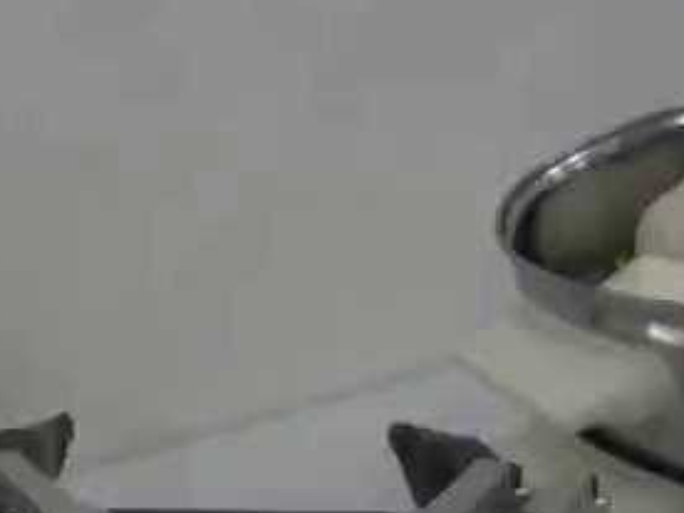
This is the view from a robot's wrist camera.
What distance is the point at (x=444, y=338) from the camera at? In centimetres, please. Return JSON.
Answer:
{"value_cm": 74.7}
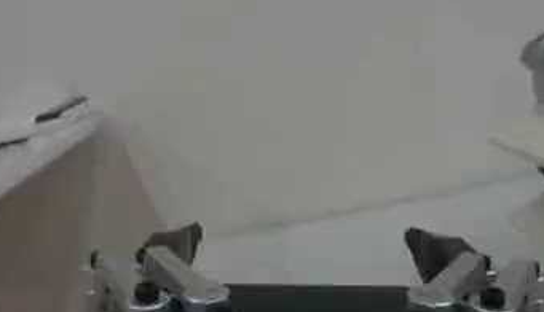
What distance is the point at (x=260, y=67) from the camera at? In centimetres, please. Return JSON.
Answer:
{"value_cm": 66.5}
